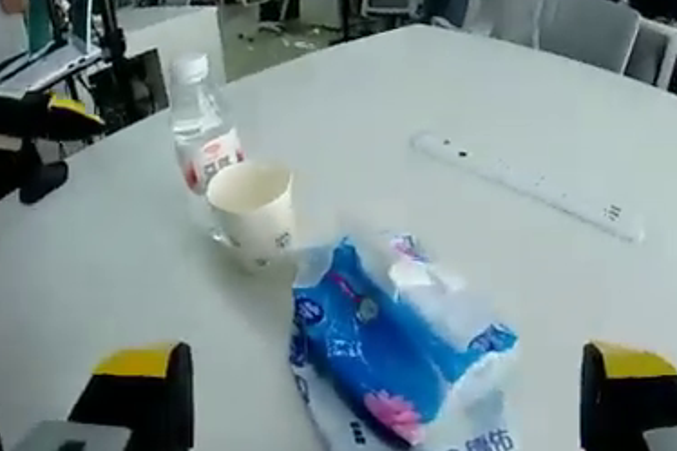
| farther object (the blue tissue pack | the white power strip seen at (612, 218)) | white power strip |
| camera-to-paper cup distance (millimetres) | 282 |
| the paper cup length (millimetres) | 94 |
| real distance the white power strip seen at (612, 218) to the blue tissue pack seen at (404, 343) (millimetres) | 306 |
